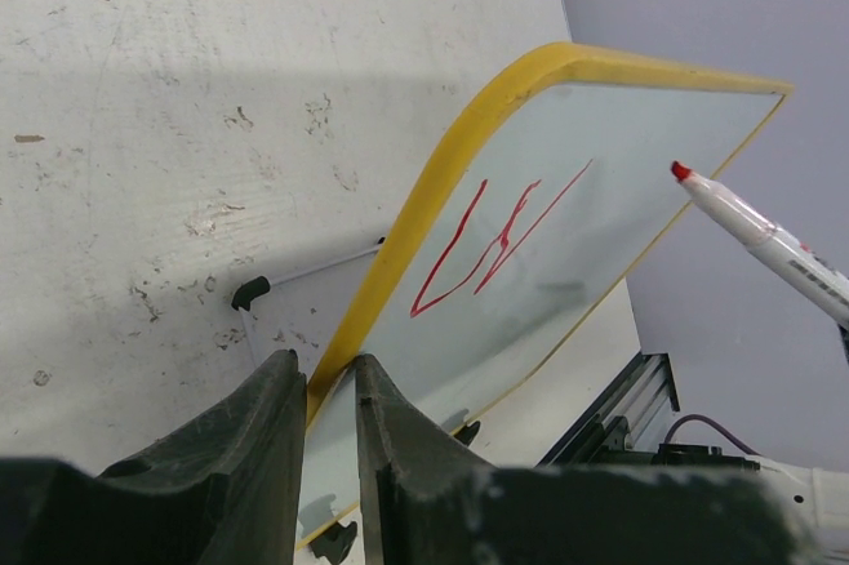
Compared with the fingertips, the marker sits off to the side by 12.7 cm to the right.
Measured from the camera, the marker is 15.5 cm away.
